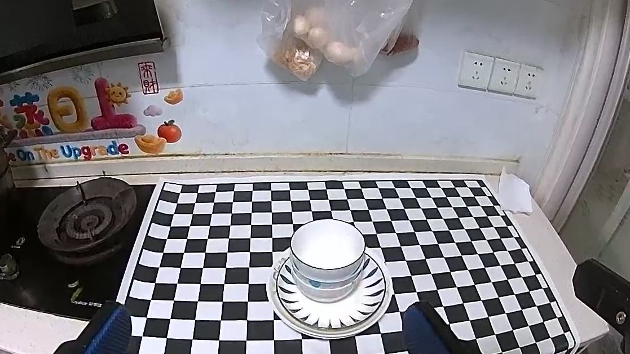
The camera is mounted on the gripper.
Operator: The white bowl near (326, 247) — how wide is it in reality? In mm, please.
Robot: 104 millimetres
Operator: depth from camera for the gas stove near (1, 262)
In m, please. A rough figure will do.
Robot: 0.56 metres
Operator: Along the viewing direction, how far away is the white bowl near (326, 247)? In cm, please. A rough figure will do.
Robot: 49 centimetres
